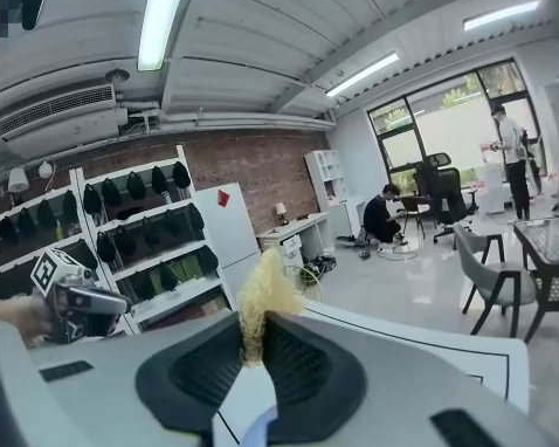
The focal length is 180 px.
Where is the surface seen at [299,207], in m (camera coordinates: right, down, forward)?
(0.399, -0.306, 3.415)

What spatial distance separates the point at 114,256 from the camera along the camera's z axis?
41.65 inches

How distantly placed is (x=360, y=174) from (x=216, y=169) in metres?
3.342

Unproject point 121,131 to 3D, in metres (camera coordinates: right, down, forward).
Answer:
(-1.850, -1.125, 1.451)

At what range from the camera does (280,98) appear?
2.708m

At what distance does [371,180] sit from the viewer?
393.6 cm

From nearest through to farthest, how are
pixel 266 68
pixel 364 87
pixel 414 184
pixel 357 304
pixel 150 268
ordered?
pixel 150 268 < pixel 357 304 < pixel 266 68 < pixel 364 87 < pixel 414 184

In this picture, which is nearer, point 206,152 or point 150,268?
point 150,268

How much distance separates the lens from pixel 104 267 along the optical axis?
1001 millimetres

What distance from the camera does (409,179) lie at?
3568 mm

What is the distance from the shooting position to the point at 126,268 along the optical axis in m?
1.177

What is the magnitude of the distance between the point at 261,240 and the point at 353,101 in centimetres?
371.2

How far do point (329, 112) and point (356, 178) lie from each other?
5.630 ft

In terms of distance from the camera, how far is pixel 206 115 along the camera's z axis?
1.897 m

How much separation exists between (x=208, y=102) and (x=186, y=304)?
9.342 ft

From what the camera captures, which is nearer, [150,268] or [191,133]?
[150,268]

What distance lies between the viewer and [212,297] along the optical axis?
1847mm

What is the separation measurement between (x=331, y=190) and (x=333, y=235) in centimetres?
108.3

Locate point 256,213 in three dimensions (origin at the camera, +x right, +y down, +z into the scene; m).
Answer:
(-0.363, -0.161, 2.791)

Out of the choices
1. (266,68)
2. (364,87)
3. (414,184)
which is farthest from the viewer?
(414,184)

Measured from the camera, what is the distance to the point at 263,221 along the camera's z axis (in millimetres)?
2869

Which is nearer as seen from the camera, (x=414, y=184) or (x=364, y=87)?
(x=364, y=87)

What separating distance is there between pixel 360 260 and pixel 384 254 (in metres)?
0.350
